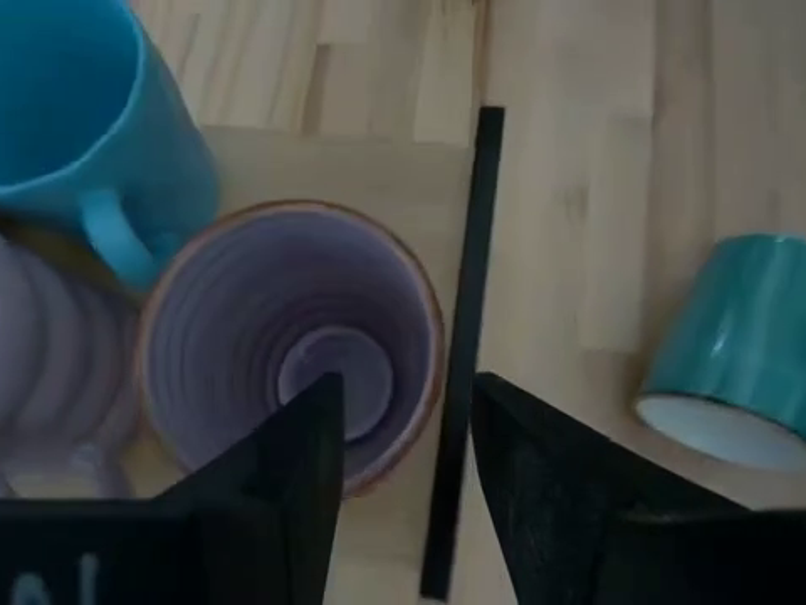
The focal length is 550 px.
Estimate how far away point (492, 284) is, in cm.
40.0
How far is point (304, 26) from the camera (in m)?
0.469
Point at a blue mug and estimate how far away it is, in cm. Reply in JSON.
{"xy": [49, 123], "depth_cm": 23.2}
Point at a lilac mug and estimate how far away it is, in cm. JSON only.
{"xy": [291, 299], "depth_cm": 19.2}
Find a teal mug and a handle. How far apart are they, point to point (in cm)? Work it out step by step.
Teal mug: at (739, 384), depth ≈ 28.3 cm
Handle: at (116, 242), depth ≈ 17.9 cm
Gap in the image plane ≈ 28.5 cm
Depth gap = 28.3 − 17.9 = 10.4 cm
Total distance = √(gap in the image plane² + depth gap²) = √(28.5² + 10.4²) = 30.3 cm
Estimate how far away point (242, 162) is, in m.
0.279
